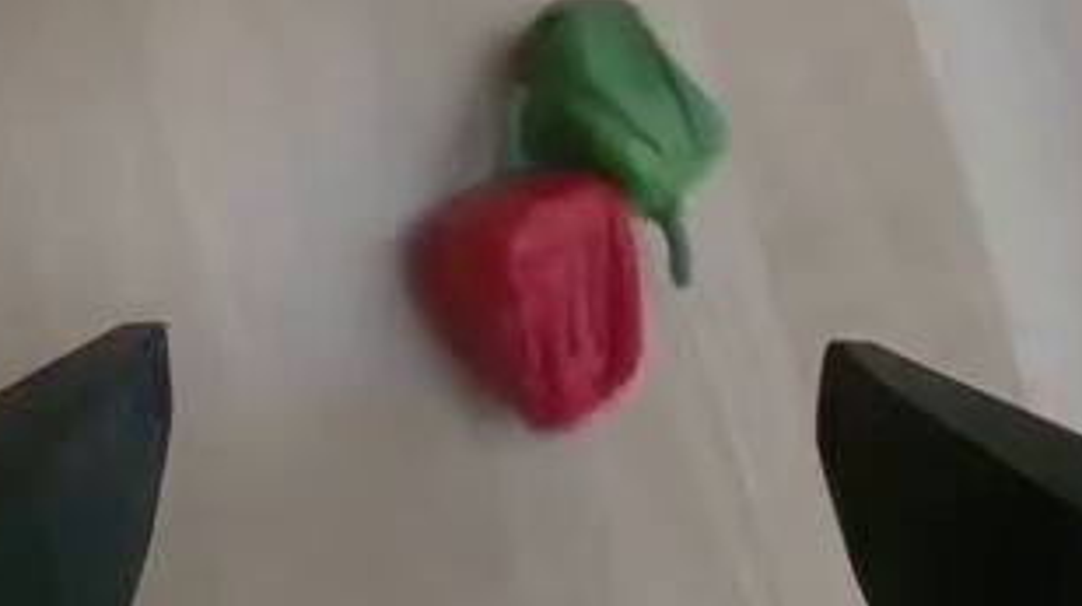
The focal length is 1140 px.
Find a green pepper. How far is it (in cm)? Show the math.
Pixel: (618, 120)
Opposite edges: (518, 49), (702, 177)
Size in the image = sqrt((702 - 518)^2 + (177 - 49)^2) = 224 px
Actual size: about 3.3 cm
Distance = focal length * actual size / size in the image = 1140 * 3.3 / 224 = 16.8 cm
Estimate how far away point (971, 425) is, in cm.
8.5
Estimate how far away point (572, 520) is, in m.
0.17
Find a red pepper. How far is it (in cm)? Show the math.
Pixel: (523, 250)
Opposite edges: (516, 176), (541, 427)
Size in the image = sqrt((541 - 516)^2 + (427 - 176)^2) = 252 px
Actual size: about 3.5 cm
Distance = focal length * actual size / size in the image = 1140 * 3.5 / 252 = 15.8 cm
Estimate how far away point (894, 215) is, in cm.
19.9
